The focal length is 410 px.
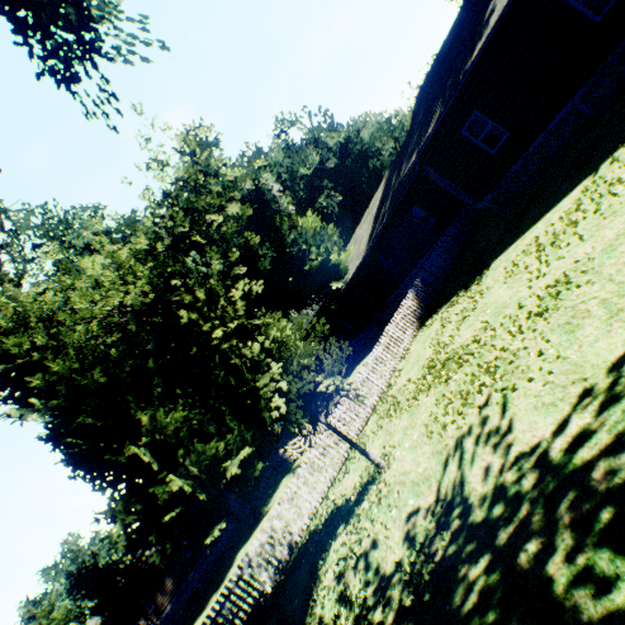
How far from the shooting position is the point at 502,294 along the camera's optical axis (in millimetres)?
10307

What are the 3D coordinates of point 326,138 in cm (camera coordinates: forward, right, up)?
(4270, 159, 1833)

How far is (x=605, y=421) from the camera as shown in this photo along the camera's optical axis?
14.4 ft

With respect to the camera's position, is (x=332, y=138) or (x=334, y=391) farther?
(x=332, y=138)

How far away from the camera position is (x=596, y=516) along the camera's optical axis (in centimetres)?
373

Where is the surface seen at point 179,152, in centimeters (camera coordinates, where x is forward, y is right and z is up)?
(2979, -950, 1152)

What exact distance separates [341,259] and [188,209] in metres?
12.3

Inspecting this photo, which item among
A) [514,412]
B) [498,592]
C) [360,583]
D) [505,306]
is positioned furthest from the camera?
[505,306]

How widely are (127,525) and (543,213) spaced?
2602cm

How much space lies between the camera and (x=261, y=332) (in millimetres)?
9782

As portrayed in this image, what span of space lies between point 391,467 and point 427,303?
1039 cm

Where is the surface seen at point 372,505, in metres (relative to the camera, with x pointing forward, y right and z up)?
(9.18, 1.38, -4.38)

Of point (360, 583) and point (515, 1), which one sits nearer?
point (360, 583)

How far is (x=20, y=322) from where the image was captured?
26.5 metres

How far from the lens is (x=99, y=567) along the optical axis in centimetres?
2999

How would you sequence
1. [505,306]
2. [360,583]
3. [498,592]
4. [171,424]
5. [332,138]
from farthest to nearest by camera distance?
[332,138], [171,424], [505,306], [360,583], [498,592]

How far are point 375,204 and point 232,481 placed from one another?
2163cm

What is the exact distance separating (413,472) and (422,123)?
47.3ft

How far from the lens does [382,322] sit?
122 feet

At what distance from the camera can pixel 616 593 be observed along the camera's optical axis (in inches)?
122

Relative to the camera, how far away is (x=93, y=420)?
24845 mm

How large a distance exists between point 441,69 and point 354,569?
1837 cm
